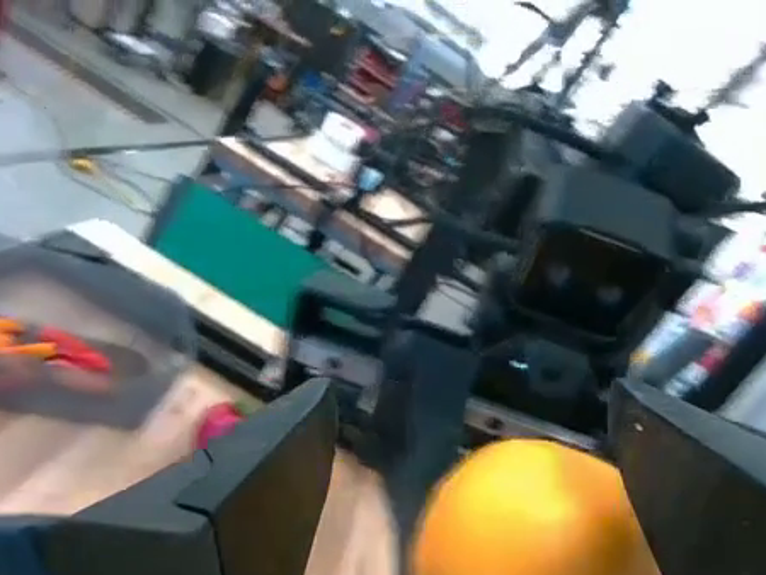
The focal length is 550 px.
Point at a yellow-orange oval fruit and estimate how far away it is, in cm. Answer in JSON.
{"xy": [530, 541], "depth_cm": 9.3}
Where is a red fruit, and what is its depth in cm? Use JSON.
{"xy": [223, 410], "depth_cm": 50.9}
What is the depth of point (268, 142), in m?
1.814
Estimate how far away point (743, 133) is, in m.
3.685
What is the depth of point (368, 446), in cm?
19.4
